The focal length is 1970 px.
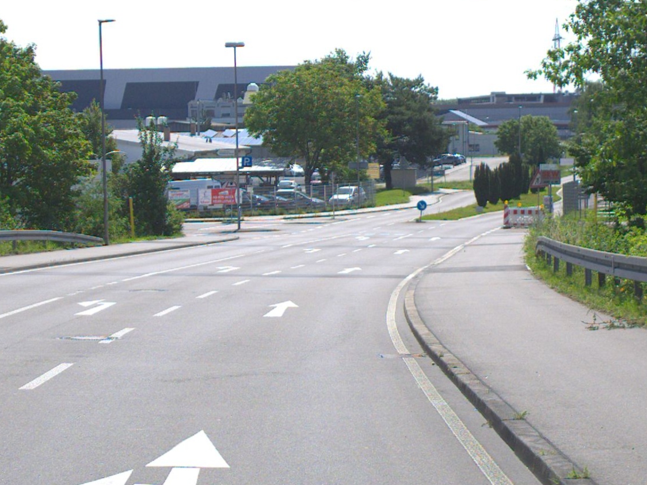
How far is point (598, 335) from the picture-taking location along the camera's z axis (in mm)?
21039

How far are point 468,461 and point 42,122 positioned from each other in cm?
5479

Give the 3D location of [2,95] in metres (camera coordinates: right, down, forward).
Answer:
(-10.31, -4.72, 63.11)

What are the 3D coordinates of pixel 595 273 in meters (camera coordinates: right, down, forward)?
(4.50, 0.51, 32.82)

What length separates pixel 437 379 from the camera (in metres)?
17.6

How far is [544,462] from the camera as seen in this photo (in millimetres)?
11673

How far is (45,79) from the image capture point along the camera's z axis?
69.7 metres

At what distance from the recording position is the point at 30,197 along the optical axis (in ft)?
219

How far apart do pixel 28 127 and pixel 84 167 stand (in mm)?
4330

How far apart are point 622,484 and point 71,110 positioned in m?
60.1

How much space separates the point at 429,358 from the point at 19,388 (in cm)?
485

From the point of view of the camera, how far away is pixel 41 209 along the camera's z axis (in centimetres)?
7230

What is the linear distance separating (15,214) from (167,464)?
51018 millimetres

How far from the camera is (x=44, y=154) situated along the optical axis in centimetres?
6701

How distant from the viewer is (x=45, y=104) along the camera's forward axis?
7086cm

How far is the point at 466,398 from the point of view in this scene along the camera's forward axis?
15686 millimetres

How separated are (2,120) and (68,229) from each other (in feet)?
16.5

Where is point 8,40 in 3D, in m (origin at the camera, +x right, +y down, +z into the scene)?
(-10.24, -6.52, 63.74)
